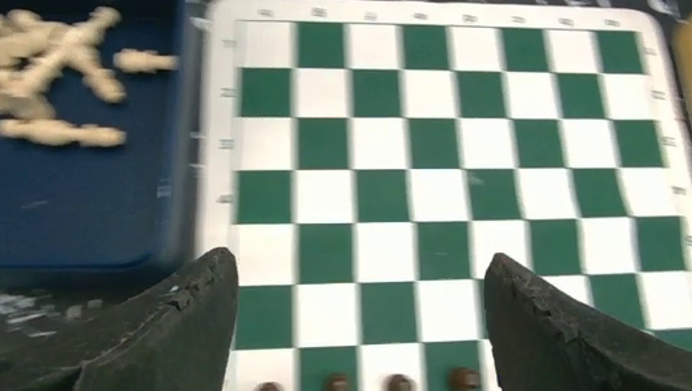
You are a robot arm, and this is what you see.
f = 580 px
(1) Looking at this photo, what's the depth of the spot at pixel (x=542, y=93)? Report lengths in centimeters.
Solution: 40.2
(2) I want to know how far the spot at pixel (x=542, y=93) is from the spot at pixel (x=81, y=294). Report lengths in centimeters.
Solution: 32.5
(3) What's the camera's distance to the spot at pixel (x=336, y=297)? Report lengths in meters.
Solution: 0.345
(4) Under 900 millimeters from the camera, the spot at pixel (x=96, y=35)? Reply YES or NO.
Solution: YES.
